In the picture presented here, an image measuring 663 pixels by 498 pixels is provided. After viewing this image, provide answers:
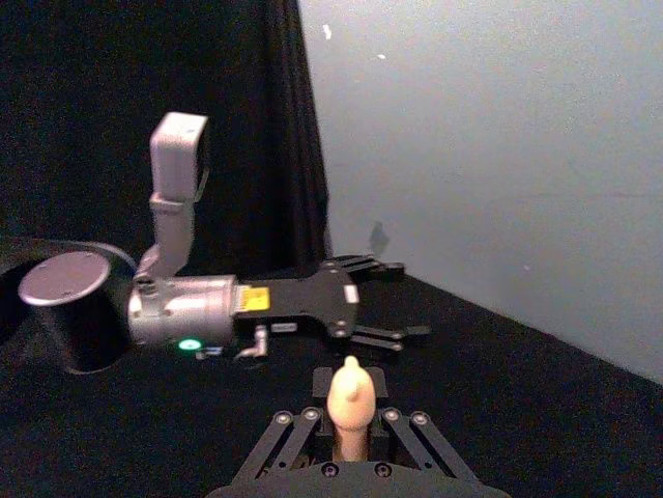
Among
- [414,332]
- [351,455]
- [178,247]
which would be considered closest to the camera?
[351,455]

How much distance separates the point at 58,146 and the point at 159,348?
0.594 meters

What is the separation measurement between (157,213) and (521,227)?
16.81 inches

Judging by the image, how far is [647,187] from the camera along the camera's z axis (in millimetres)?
372

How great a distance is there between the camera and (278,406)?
0.428 metres

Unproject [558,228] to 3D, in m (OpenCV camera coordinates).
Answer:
(0.261, -0.023, 0.460)

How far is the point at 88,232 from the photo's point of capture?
76.6 centimetres

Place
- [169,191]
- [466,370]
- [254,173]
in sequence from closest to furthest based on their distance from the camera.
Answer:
[169,191] < [466,370] < [254,173]

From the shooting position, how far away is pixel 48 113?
703mm

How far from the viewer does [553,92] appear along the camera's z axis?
1.414 ft

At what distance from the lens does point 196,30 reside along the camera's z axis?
2.651 feet

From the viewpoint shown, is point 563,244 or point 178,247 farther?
point 563,244

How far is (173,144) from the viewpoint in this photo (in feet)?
0.724

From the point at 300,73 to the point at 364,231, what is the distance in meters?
0.381

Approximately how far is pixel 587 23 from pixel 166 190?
41.6cm

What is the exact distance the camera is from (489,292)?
0.576m

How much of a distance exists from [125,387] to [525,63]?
596mm

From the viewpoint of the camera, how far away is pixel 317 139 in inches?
36.52

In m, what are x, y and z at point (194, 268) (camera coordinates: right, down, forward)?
(-0.291, 0.041, 0.882)

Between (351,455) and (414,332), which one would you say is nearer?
(351,455)

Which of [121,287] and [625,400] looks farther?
[625,400]

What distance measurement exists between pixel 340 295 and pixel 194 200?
138 mm

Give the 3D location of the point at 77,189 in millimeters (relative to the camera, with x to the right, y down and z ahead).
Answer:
(-464, -110, 745)
